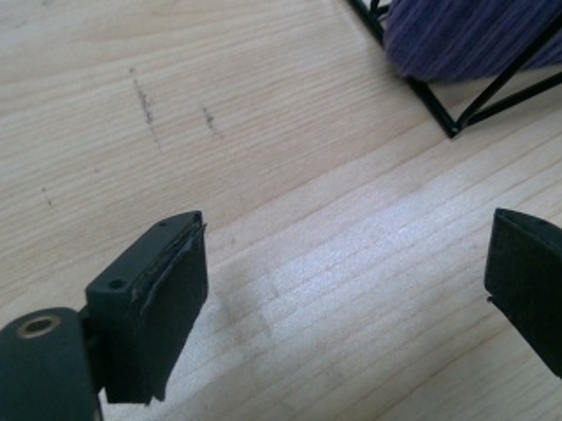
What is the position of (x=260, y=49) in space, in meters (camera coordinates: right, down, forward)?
(-0.008, -0.067, 0.160)

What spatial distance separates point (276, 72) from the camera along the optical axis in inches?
6.14

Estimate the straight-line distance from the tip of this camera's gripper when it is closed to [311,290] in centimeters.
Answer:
2.4

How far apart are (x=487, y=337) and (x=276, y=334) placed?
66 millimetres

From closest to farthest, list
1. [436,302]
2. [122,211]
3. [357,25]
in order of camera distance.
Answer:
[436,302] → [122,211] → [357,25]

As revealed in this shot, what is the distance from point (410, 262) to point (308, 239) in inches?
1.38

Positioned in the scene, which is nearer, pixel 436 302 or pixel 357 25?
pixel 436 302

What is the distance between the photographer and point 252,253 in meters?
0.131

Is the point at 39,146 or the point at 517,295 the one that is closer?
the point at 517,295

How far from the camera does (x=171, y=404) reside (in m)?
0.117

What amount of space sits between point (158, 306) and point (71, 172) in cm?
9.7

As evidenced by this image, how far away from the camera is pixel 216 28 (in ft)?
0.544

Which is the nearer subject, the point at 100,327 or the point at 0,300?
the point at 100,327

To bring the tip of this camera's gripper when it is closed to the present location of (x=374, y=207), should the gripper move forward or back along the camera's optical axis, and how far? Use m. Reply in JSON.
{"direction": "forward", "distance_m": 0.020}

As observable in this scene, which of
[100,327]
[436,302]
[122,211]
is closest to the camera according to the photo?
[100,327]

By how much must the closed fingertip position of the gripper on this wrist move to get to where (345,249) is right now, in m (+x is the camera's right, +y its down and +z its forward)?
(0.004, 0.006, 0.016)

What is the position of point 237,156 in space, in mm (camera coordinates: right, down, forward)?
(-16, -20, 144)

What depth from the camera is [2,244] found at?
5.47 inches

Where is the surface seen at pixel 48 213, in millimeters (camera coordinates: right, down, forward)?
(-83, 1, 142)

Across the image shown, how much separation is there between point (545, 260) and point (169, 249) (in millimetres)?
77

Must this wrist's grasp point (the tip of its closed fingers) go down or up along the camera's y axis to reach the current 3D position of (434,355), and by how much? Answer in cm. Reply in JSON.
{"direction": "down", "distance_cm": 3.7}

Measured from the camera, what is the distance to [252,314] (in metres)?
0.124

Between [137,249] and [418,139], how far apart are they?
0.108 meters

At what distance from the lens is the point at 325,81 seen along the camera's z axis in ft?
0.502

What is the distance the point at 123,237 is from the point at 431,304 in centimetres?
10.6

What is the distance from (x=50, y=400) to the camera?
0.049m

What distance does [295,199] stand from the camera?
136mm
